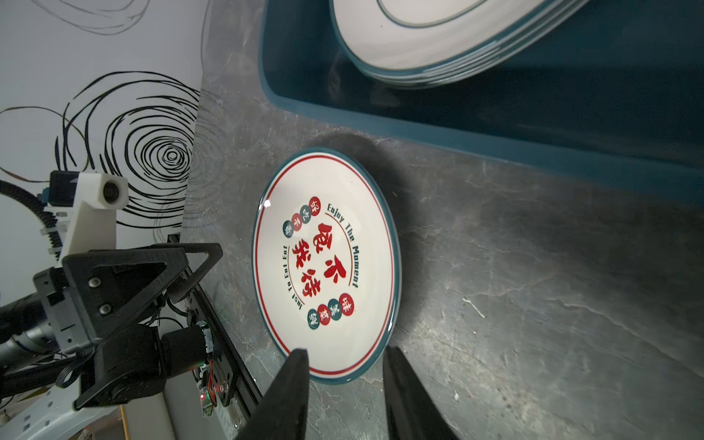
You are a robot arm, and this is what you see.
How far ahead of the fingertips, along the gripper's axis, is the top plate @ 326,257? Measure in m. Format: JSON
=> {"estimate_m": 0.136}
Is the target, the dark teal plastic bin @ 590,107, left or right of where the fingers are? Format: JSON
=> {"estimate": "right"}
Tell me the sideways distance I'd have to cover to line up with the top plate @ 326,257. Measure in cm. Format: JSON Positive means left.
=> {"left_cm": 1.4}
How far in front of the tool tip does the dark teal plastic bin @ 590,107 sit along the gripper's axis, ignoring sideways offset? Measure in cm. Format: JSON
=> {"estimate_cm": 6.8}
